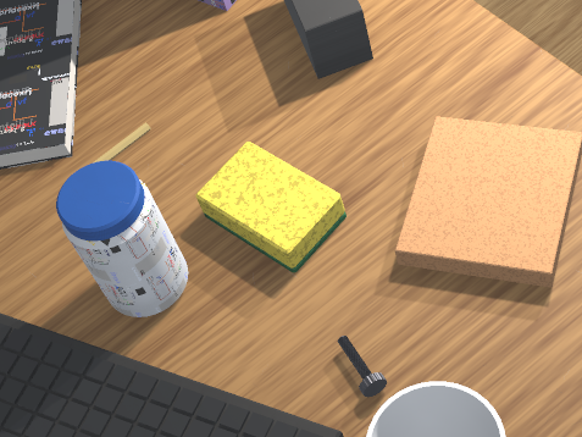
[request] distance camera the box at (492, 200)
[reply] I'd say 884 mm.
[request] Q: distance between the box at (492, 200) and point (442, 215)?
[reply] Around 38 mm.
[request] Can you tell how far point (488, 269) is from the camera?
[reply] Around 859 mm.
